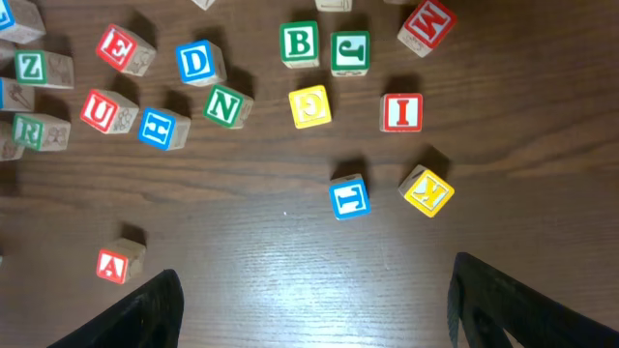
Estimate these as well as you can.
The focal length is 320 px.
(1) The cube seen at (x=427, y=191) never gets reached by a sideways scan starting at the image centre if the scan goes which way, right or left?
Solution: Left
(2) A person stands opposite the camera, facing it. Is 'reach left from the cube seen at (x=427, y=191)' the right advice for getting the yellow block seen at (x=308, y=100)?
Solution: No
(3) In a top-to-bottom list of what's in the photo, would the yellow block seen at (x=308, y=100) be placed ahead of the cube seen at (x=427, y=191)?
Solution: Yes
